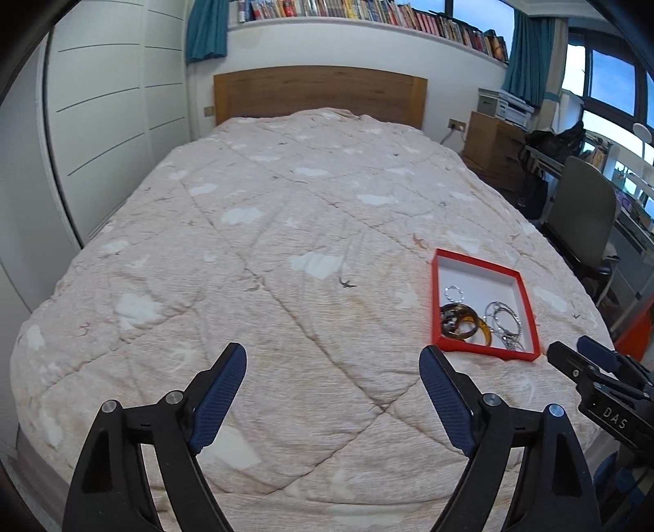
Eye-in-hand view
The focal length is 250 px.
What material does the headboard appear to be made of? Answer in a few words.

Wood

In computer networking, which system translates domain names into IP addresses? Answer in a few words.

The Domain Name System (DNS)

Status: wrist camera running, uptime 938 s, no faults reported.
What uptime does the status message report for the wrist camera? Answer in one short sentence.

The reported uptime is 938 s.

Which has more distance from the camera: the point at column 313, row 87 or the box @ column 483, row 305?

The point at column 313, row 87.

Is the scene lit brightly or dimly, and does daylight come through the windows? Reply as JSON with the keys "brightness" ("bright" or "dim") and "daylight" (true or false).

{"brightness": "bright", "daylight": true}

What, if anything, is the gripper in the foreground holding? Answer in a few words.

Nothing

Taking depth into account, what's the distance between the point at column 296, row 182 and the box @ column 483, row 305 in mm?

616 millimetres.

